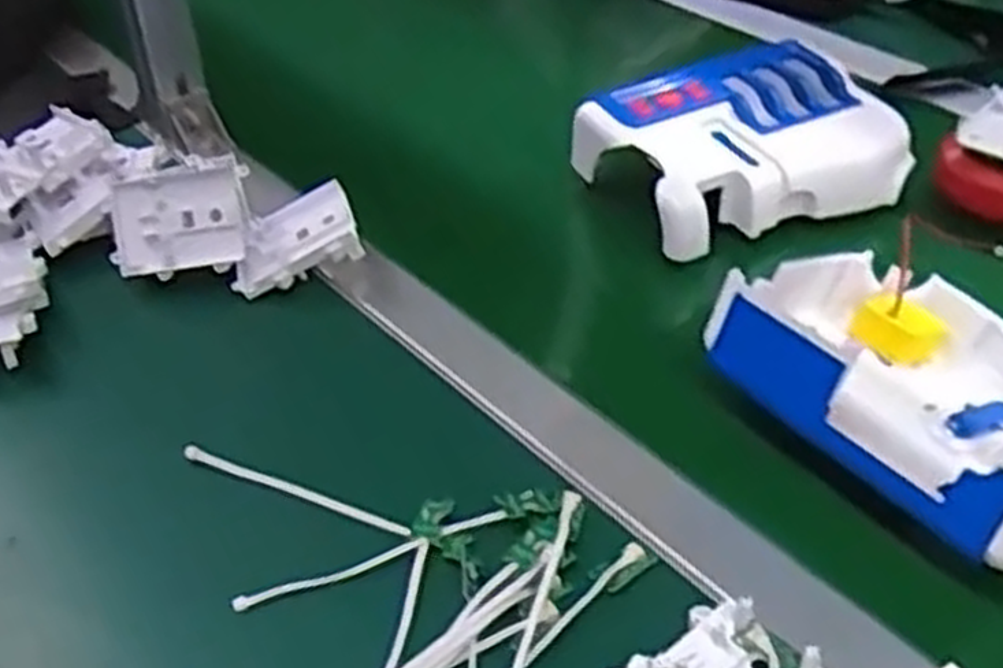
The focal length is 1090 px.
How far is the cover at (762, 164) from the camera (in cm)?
71.5
